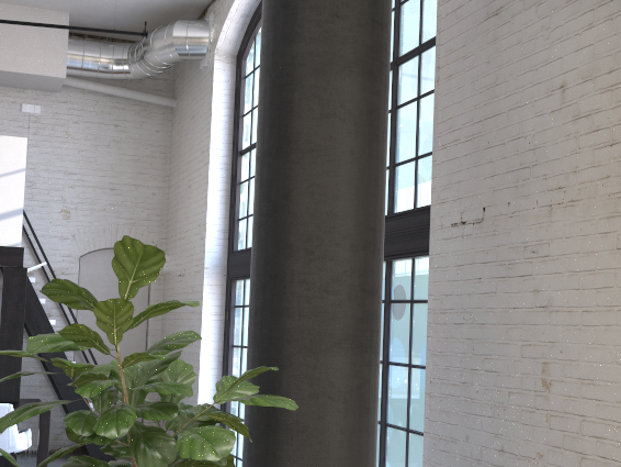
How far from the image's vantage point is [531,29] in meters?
4.70

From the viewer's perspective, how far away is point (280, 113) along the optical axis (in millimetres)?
3741

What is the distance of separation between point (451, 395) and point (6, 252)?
19.2ft

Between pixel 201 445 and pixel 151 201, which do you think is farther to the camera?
pixel 151 201

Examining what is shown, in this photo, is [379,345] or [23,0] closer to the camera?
[379,345]

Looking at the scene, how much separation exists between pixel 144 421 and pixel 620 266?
9.65 m

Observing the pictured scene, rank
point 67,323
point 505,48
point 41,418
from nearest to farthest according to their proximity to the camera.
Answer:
1. point 505,48
2. point 41,418
3. point 67,323

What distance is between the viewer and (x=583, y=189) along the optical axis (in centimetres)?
420

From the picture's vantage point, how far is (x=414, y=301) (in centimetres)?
639

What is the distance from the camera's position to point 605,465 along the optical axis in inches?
154

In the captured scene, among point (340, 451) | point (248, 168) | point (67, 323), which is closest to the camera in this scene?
point (340, 451)

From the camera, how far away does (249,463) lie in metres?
3.68

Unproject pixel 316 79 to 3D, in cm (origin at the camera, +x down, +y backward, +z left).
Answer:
(-58, -370, -2)

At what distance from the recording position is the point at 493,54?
5027 millimetres

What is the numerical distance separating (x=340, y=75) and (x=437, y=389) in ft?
7.42

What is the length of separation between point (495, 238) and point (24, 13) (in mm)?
8558

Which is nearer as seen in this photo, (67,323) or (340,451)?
(340,451)

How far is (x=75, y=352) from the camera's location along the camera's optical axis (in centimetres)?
1248

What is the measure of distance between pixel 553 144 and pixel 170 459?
3.32m

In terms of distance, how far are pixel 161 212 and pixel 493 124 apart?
8.49 m

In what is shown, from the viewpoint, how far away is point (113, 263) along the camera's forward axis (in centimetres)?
152

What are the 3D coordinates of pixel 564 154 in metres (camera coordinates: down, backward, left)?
(-0.35, -4.36, -1.13)

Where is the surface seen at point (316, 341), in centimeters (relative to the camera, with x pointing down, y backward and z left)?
(40, -360, -2)
